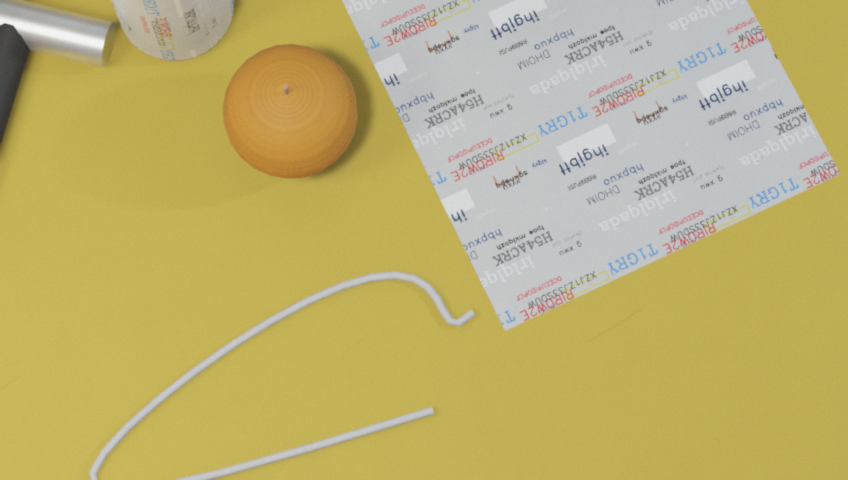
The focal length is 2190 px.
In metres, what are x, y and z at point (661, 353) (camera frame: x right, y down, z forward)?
(0.131, 0.063, 1.208)

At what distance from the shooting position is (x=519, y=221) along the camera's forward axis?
1.226m

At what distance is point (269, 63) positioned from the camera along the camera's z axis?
1181mm

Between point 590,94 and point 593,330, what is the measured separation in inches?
5.38

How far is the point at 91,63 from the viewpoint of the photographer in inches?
48.55

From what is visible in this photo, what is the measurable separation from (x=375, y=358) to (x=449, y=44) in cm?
18.7

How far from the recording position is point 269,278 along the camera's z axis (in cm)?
121.8

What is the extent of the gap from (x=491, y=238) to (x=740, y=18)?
0.636ft

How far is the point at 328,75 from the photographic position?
118.3 centimetres

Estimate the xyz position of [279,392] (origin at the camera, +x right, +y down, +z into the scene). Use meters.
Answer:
(-0.079, 0.084, 1.203)

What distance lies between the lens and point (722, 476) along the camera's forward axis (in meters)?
1.192

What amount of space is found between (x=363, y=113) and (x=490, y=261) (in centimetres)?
11.2

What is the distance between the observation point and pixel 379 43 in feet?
4.103

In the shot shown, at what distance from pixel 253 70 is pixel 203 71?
0.239 feet

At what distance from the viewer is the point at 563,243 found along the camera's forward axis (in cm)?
122.3

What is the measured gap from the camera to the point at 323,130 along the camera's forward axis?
3.863 ft

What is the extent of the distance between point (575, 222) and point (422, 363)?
4.62 inches

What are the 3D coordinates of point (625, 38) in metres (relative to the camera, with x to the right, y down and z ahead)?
(0.115, -0.115, 1.252)
